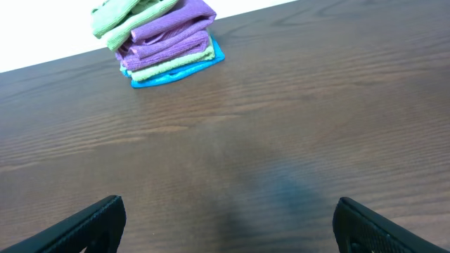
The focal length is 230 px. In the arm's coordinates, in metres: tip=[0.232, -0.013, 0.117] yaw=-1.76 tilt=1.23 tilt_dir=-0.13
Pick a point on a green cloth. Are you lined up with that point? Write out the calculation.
Green cloth: pixel (141, 74)
Spot straight below the gripper: below the image
Offset right in the image: about -0.159 m
Offset up in the image: about 0.283 m
Image right, in the arm's axes = (cos(yaw), sin(yaw)) = (cos(-1.76), sin(-1.76)) = (-0.188, -0.982)
Image up, in the arm's axes = (-sin(yaw), cos(yaw)) = (0.982, -0.188)
Move = offset right * image right + offset up * image up = -0.159 * (-0.188, -0.982) + 0.283 * (0.982, -0.188) = (0.308, 0.103) m
Target = tip + move = (0.232, -0.013) + (0.308, 0.103) = (0.540, 0.090) m
Distance to move = sqrt(0.308^2 + 0.103^2) = 0.325 m
Lined up (within 0.02 m)? 0.325 >= 0.02, so no
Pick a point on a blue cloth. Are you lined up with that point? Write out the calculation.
Blue cloth: pixel (183, 71)
Spot straight below the gripper: below the image
Offset right in the image: about -0.095 m
Offset up in the image: about 0.307 m
Image right, in the arm's axes = (cos(yaw), sin(yaw)) = (cos(-1.76), sin(-1.76)) = (-0.188, -0.982)
Image up, in the arm's axes = (-sin(yaw), cos(yaw)) = (0.982, -0.188)
Move = offset right * image right + offset up * image up = -0.095 * (-0.188, -0.982) + 0.307 * (0.982, -0.188) = (0.319, 0.036) m
Target = tip + move = (0.232, -0.013) + (0.319, 0.036) = (0.551, 0.023) m
Distance to move = sqrt(0.319^2 + 0.036^2) = 0.321 m
Lined up (within 0.02 m)? 0.321 >= 0.02, so no
